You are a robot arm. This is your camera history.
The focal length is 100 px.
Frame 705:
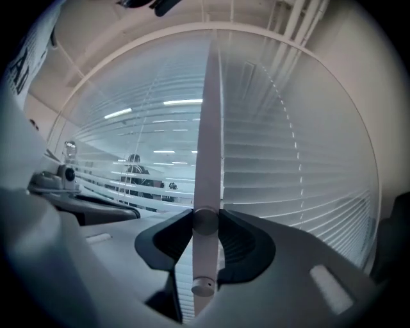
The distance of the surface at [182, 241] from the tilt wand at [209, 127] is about 5 inches.
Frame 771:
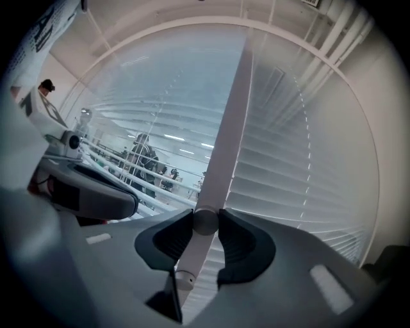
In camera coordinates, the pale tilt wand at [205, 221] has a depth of 4 inches.
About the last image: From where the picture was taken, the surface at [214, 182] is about 4 inches away.
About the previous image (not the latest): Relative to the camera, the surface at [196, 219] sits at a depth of 4 inches.
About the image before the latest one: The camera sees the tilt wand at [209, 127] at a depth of 5 inches.
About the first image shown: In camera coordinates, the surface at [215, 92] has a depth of 5 inches.
